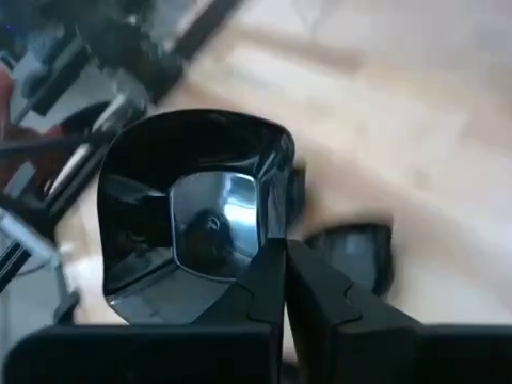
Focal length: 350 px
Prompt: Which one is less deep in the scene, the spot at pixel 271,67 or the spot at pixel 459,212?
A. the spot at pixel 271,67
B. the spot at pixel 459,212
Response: B

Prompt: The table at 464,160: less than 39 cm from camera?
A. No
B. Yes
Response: B

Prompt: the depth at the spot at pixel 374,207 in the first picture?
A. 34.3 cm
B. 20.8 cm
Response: A

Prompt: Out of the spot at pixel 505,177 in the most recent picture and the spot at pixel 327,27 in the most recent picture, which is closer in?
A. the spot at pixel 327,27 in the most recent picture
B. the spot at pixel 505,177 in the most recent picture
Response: B

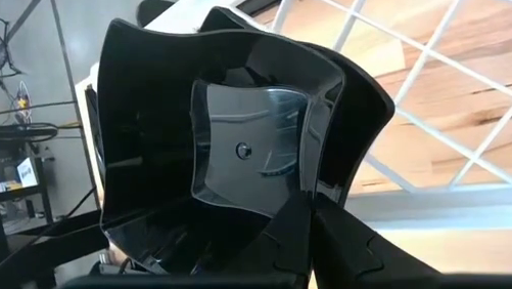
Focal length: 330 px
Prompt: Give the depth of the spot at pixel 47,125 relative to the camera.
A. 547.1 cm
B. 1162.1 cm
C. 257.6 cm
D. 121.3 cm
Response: C

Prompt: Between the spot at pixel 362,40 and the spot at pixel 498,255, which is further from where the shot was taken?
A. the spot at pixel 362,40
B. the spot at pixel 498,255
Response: A

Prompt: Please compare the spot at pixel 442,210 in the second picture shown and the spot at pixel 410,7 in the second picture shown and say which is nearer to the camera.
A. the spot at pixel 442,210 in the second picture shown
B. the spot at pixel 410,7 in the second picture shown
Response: A

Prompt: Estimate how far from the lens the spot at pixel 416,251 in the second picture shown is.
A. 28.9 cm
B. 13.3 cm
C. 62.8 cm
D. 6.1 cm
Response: A

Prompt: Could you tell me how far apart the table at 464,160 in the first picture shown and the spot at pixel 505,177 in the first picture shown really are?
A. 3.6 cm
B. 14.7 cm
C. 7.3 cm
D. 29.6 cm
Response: A

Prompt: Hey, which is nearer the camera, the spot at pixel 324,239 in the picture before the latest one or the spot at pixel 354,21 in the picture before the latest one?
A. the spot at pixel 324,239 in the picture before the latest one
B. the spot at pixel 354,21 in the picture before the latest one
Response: A

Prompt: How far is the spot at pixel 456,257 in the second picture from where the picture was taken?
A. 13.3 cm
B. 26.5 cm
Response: B

